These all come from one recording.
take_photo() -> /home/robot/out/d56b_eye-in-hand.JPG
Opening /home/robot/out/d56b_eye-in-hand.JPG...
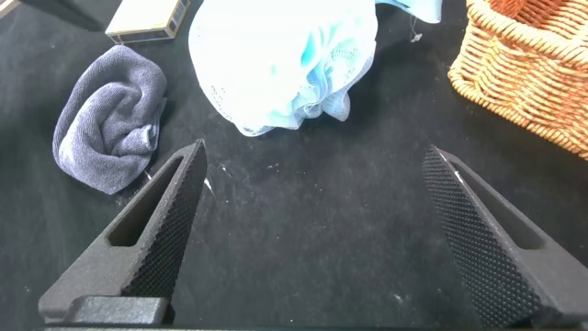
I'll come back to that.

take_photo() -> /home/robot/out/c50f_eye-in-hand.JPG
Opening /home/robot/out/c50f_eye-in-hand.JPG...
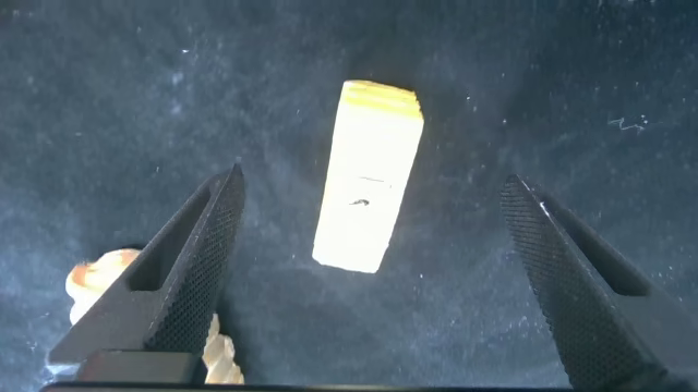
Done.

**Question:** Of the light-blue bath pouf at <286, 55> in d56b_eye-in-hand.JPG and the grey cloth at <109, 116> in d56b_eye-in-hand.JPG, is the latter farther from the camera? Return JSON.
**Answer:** {"result": true}

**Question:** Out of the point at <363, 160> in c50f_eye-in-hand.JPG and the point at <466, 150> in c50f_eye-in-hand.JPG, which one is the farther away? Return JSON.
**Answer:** {"result": "point at <466, 150> in c50f_eye-in-hand.JPG"}

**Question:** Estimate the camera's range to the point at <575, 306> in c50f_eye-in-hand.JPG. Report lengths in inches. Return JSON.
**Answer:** {"result_in": 3}

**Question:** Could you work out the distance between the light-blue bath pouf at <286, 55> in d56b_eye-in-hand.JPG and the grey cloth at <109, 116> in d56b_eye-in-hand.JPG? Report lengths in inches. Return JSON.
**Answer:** {"result_in": 7}

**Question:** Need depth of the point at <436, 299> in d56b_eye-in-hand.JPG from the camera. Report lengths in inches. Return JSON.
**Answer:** {"result_in": 7}

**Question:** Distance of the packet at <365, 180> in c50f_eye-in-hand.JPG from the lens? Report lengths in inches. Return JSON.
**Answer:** {"result_in": 4}

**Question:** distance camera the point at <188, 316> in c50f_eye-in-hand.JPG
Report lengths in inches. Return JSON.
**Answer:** {"result_in": 3}

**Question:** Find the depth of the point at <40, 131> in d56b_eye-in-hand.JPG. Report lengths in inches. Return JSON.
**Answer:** {"result_in": 14}

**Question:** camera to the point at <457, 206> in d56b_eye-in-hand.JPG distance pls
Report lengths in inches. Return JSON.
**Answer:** {"result_in": 4}

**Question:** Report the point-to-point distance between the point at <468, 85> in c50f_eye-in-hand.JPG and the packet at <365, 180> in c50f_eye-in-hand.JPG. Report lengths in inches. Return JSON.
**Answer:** {"result_in": 2}

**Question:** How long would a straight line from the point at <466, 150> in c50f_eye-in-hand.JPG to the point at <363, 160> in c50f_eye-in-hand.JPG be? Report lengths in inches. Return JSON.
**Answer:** {"result_in": 2}

